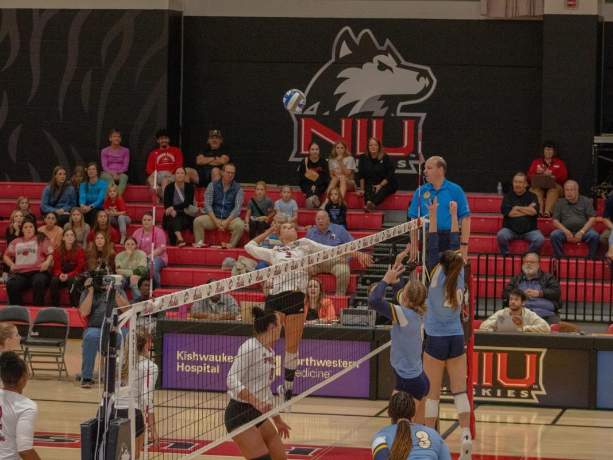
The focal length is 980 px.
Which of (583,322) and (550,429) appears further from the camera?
(583,322)

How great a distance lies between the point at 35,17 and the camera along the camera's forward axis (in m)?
19.8

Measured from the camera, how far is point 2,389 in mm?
6440

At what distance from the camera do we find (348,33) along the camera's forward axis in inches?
782

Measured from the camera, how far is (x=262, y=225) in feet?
56.6

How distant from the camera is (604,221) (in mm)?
16274

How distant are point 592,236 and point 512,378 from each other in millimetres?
4974

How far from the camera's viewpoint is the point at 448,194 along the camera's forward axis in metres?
10.2

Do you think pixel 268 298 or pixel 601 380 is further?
pixel 601 380

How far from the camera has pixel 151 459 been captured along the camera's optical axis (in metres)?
8.25

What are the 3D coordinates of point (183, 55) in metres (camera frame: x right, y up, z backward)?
(-2.55, 3.62, -20.41)

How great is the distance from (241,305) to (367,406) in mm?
2220

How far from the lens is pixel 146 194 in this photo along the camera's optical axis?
19.1 meters

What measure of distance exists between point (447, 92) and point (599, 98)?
9.61 ft

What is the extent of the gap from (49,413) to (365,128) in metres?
10.4

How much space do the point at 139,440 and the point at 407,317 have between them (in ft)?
9.10

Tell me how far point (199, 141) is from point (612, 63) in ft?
27.7

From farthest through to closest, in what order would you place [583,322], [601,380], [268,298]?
1. [583,322]
2. [601,380]
3. [268,298]

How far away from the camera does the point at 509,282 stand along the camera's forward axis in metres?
15.0

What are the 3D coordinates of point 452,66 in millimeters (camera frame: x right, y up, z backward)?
(2908, 3246, -19590)

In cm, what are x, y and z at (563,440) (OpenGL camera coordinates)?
(269, -220, -1027)

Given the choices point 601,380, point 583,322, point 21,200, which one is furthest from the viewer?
point 21,200
